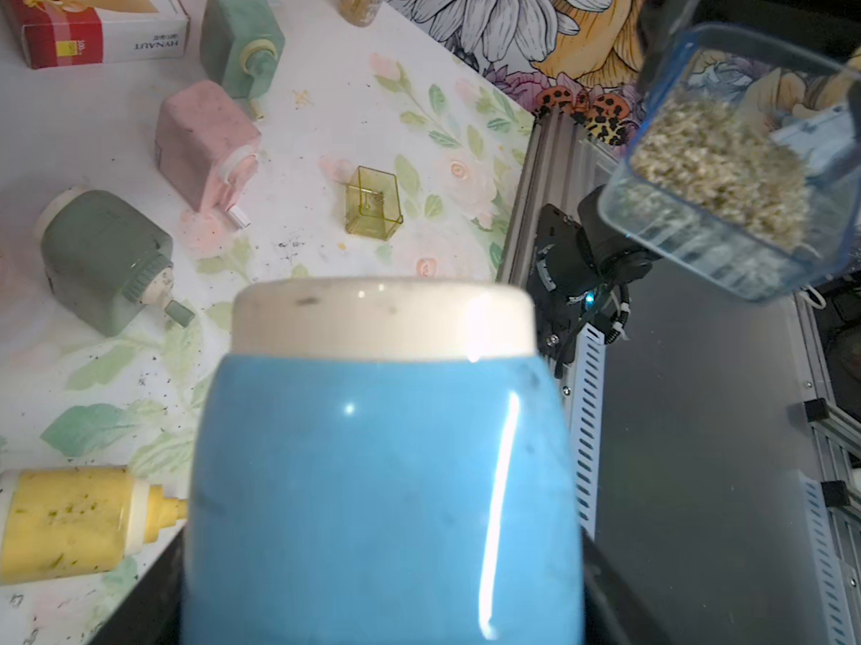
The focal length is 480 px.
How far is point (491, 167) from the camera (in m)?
0.630
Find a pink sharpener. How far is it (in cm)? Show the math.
Location: (206, 131)
Opposite edges: (156, 141), (257, 159)
Span in pixels = √((257 − 156)² + (159 − 141)²) = 103 px
Real span ≈ 8.3 cm
Depth = focal length × real span ÷ span in pixels = 480 × 8.3 ÷ 103 = 38.7 cm
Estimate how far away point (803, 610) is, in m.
0.529
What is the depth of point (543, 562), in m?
0.064
